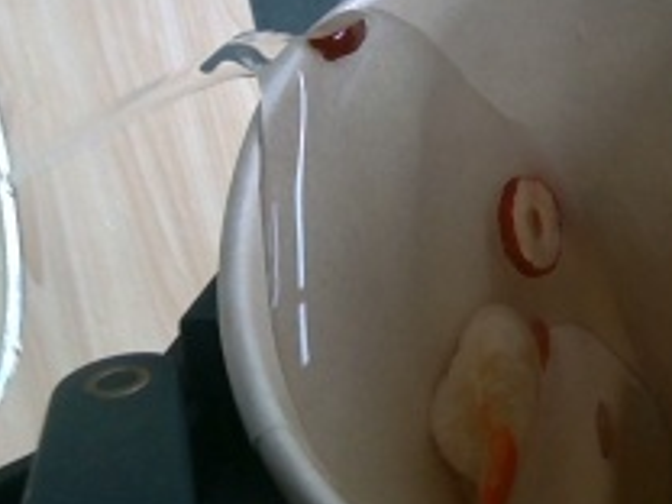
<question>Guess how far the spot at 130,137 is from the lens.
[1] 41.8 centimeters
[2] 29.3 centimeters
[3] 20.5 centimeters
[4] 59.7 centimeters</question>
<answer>[1]</answer>
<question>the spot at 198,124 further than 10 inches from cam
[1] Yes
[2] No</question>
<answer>[1]</answer>
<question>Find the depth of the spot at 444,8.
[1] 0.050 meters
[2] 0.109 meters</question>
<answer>[2]</answer>
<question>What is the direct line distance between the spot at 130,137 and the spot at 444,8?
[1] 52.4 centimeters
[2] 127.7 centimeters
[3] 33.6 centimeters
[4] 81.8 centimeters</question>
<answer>[3]</answer>
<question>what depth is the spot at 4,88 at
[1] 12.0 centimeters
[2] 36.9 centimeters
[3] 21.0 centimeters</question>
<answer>[2]</answer>
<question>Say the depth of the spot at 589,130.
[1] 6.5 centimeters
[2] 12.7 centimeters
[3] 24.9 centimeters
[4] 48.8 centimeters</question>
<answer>[2]</answer>
